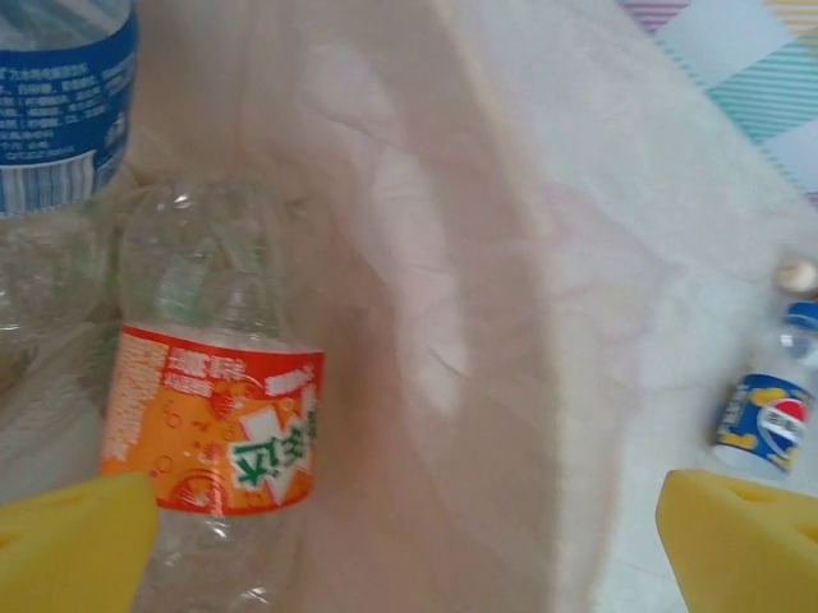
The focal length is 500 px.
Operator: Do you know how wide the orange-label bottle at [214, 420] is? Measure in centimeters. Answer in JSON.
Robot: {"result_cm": 5.4}
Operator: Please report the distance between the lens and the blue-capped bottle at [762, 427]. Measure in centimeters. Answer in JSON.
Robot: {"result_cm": 42.9}
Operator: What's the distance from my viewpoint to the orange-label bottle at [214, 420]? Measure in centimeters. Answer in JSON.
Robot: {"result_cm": 12.3}
